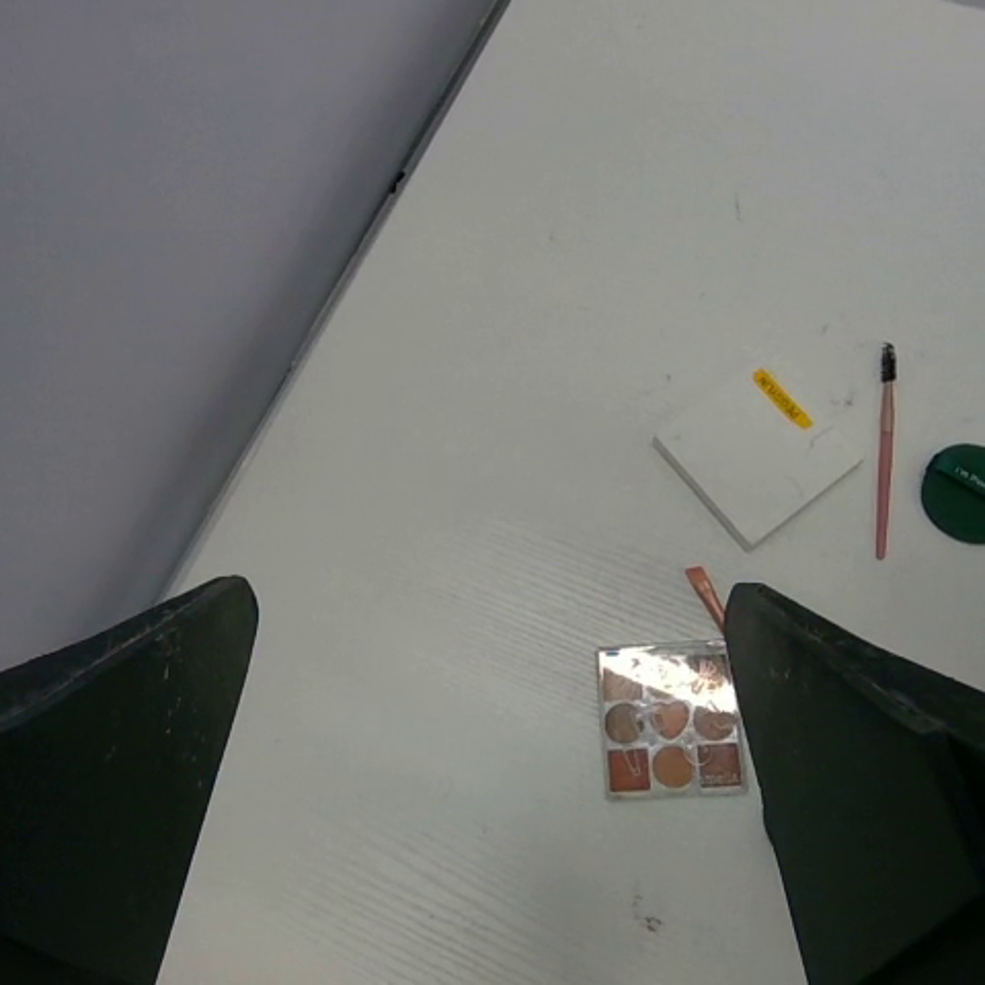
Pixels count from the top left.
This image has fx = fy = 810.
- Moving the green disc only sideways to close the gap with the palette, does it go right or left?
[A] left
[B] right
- [A]
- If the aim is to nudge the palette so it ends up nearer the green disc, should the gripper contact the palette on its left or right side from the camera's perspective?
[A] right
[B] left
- [B]
